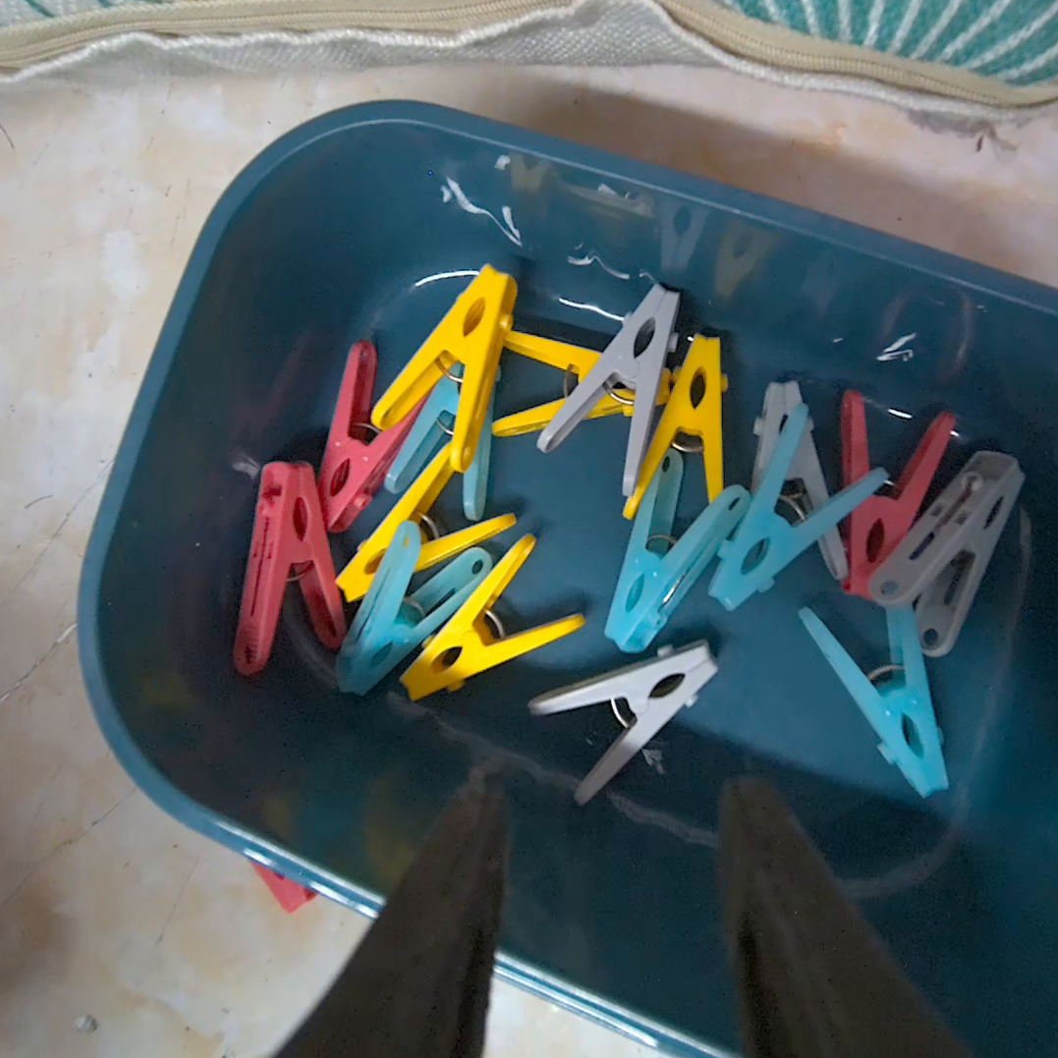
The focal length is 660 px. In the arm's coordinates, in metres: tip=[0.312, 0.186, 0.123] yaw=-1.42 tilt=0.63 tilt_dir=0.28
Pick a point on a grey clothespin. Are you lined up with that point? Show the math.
Grey clothespin: pixel (652, 686)
Going straight down, the gripper lands at: (637, 705)
Error right in the image ≈ 0.004 m
Error up in the image ≈ 0.004 m
Image right, in the arm's axes = (cos(yaw), sin(yaw)) = (cos(-1.42), sin(-1.42)) = (0.150, -0.989)
Image up, in the arm's axes = (-sin(yaw), cos(yaw)) = (0.989, 0.150)
Move = error right × image right + error up × image up = 0.004 × (0.150, -0.989) + 0.004 × (0.989, 0.150) = (0.005, -0.003) m
Goal = tip + move = (0.312, 0.186) + (0.005, -0.003) = (0.317, 0.183) m
Distance to move = √(0.005² + (-0.003)²) = 0.006 m
Lined up (within 0.02 m)? 0.006 < 0.02, so yes
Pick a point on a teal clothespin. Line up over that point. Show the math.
Teal clothespin: pixel (764, 542)
Going straight down, the gripper lands at: (637, 705)
Error right in the image ≈ 0.036 m
Error up in the image ≈ 0.044 m
Image right, in the arm's axes = (cos(yaw), sin(yaw)) = (cos(-1.42), sin(-1.42)) = (0.150, -0.989)
Image up, in the arm's axes = (-sin(yaw), cos(yaw)) = (0.989, 0.150)
Move = error right × image right + error up × image up = 0.036 × (0.150, -0.989) + 0.044 × (0.989, 0.150) = (0.049, -0.029) m
Goal = tip + move = (0.312, 0.186) + (0.049, -0.029) = (0.361, 0.157) m
Distance to move = √(0.049² + (-0.029)²) = 0.057 m
Lined up before moving (within 0.02 m)? 0.057 ≥ 0.02, so no
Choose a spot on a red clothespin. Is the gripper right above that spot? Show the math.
Red clothespin: pixel (286, 534)
Going straight down, the gripper lands at: (637, 705)
Error right in the image ≈ -0.103 m
Error up in the image ≈ 0.045 m
Image right, in the arm's axes = (cos(yaw), sin(yaw)) = (cos(-1.42), sin(-1.42)) = (0.150, -0.989)
Image up, in the arm's axes = (-sin(yaw), cos(yaw)) = (0.989, 0.150)
Move = error right × image right + error up × image up = -0.103 × (0.150, -0.989) + 0.045 × (0.989, 0.150) = (0.029, 0.109) m
Goal = tip + move = (0.312, 0.186) + (0.029, 0.109) = (0.341, 0.295) m
Distance to move = √(0.029² + 0.109²) = 0.113 m
Lined up (within 0.02 m)? 0.113 ≥ 0.02, so no
